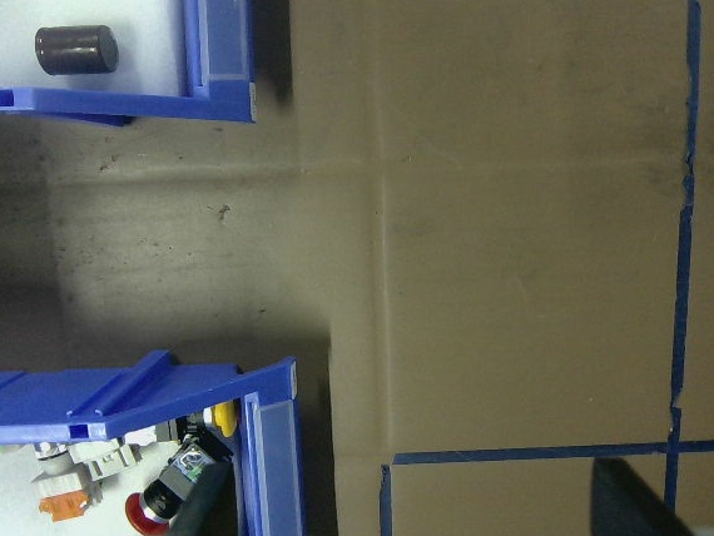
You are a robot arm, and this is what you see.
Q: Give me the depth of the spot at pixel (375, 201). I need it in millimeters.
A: 438
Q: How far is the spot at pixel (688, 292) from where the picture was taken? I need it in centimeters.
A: 44.6
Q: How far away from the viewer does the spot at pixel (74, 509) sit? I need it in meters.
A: 0.434
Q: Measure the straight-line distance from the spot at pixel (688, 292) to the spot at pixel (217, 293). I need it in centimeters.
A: 36.7
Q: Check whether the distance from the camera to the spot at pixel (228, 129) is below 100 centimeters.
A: yes
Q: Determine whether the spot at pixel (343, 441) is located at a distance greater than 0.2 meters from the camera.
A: yes
